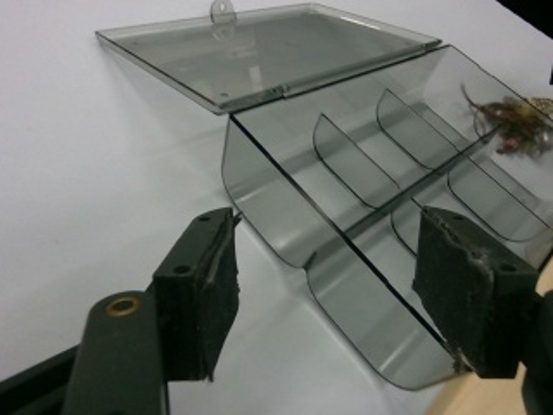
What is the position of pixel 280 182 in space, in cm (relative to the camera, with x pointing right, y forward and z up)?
(0.2, 14.0, 0.9)

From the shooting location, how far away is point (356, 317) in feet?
0.462

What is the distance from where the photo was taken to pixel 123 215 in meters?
0.164

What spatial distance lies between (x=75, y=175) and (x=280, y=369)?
0.120 m

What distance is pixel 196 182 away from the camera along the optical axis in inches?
7.22

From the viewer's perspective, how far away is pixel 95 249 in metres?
0.152

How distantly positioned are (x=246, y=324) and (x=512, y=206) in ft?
0.530

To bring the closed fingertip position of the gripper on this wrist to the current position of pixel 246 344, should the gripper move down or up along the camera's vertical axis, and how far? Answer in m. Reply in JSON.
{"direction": "down", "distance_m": 0.045}

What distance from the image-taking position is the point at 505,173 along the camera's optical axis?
247mm

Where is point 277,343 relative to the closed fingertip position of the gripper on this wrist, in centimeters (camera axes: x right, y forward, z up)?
(-1.6, 3.4, -4.5)

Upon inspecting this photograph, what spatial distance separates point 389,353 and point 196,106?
162mm

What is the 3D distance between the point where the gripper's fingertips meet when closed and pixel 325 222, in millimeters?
17

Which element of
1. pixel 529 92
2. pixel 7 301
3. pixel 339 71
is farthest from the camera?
pixel 529 92

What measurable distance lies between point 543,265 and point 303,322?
95 millimetres

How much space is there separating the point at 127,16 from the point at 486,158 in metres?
0.258

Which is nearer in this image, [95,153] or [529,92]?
[95,153]

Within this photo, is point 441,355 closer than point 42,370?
No

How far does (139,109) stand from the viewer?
0.202m

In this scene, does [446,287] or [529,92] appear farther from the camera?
[529,92]

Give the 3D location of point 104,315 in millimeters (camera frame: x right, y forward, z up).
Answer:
(-29, 65, -18)

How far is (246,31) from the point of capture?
27.2 cm

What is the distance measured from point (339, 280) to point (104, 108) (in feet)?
0.485

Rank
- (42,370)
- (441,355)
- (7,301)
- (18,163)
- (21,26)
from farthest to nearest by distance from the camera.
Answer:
(21,26)
(18,163)
(7,301)
(441,355)
(42,370)

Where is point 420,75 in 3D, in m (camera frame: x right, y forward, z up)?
(0.097, 0.244, 0.088)

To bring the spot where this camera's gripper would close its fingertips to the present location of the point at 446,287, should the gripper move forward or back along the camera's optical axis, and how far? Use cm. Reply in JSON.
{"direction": "back", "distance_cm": 2.8}

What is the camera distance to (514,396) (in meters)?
0.177

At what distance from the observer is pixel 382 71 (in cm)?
20.6
